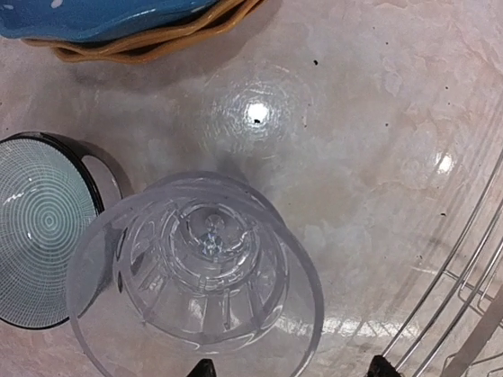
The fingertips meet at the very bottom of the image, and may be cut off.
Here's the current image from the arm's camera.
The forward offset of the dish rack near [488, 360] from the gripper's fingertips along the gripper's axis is 12.7 centimetres.
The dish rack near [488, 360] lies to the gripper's right.
